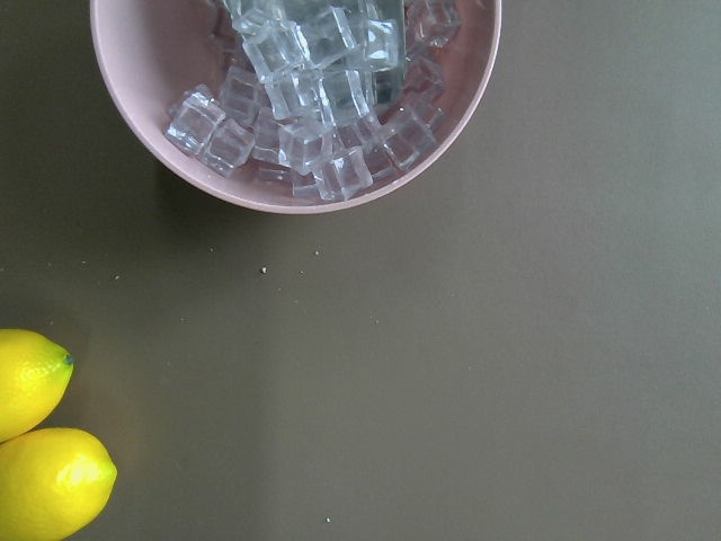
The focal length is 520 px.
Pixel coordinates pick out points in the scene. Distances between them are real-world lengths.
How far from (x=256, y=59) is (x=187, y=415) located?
23.5 centimetres

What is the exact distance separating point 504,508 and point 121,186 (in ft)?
1.125

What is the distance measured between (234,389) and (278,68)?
0.210 meters

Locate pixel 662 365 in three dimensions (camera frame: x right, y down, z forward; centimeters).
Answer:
(20.8, 6.7, 36.0)

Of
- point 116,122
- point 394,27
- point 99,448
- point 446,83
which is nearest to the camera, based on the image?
point 394,27

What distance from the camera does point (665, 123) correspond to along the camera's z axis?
1.166ft

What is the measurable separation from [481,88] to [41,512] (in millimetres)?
332

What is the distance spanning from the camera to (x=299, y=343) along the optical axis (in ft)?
1.167

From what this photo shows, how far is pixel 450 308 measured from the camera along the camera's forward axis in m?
0.357

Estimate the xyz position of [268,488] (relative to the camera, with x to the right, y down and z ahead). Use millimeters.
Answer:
(-64, 151, 358)

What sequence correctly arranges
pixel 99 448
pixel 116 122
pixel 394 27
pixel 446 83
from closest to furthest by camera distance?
pixel 394 27, pixel 446 83, pixel 99 448, pixel 116 122

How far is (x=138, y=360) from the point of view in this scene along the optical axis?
0.354m

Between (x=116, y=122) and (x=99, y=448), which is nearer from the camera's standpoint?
(x=99, y=448)

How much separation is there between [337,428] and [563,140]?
9.87 inches

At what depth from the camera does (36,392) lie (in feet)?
1.013

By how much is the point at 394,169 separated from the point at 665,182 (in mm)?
204

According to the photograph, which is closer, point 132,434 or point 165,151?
point 165,151

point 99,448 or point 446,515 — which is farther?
point 446,515

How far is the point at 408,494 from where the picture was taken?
0.360 metres

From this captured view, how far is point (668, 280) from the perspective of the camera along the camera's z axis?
1.176 ft

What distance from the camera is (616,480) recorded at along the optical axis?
36.2 centimetres

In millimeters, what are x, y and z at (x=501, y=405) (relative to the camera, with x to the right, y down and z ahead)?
(97, 94, 359)

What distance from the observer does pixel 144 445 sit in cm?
35.6
